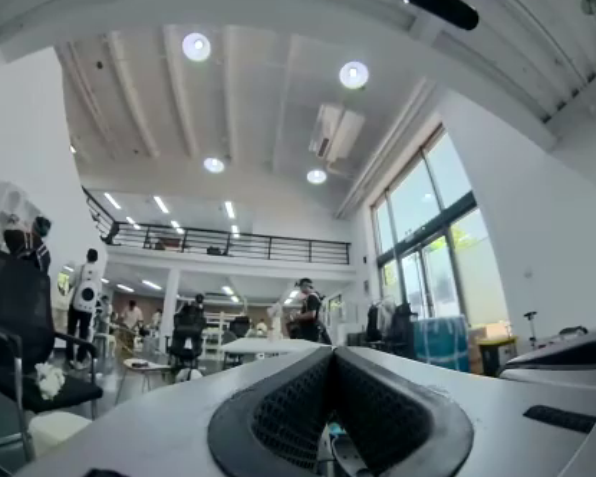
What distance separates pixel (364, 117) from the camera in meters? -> Roughly 4.19 m
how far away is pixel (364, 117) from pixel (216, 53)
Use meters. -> Roughly 3.45 m
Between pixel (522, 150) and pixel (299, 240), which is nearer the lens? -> Pixel (522, 150)
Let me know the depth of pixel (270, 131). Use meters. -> Roughly 5.47 m
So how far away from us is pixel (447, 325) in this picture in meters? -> Roughly 1.85 m
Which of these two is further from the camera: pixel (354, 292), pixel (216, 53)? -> Pixel (354, 292)
